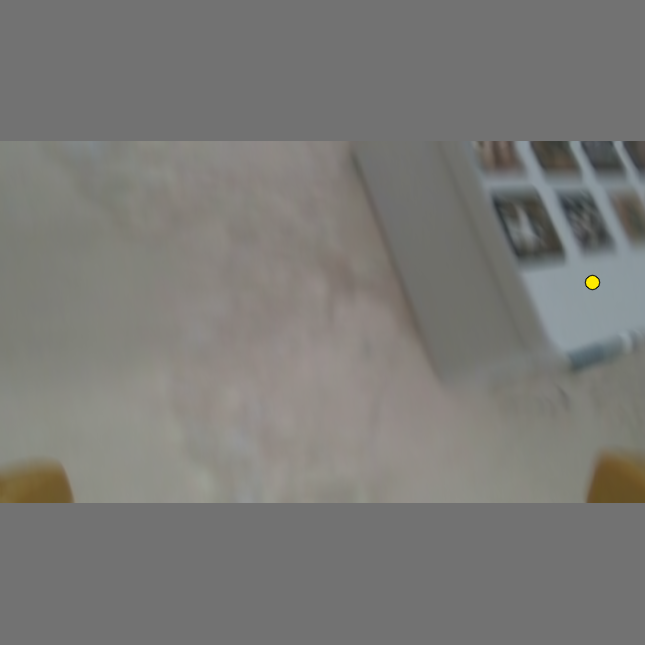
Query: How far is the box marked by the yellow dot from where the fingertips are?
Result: Distance is 8.9 inches.
